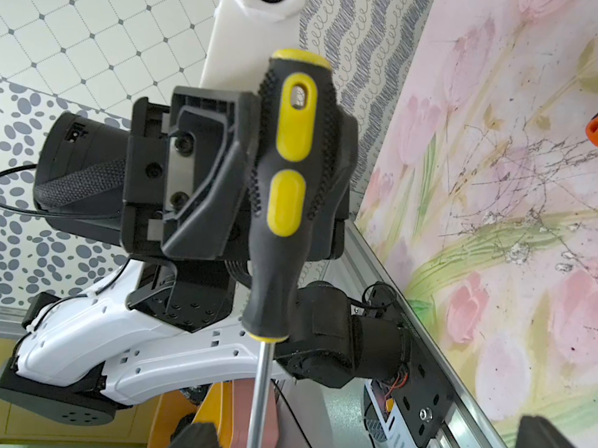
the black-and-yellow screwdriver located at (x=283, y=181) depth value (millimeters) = 120
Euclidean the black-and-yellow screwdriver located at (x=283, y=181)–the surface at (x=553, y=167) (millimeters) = 296
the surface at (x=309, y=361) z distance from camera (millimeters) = 407
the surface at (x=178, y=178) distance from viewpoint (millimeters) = 179
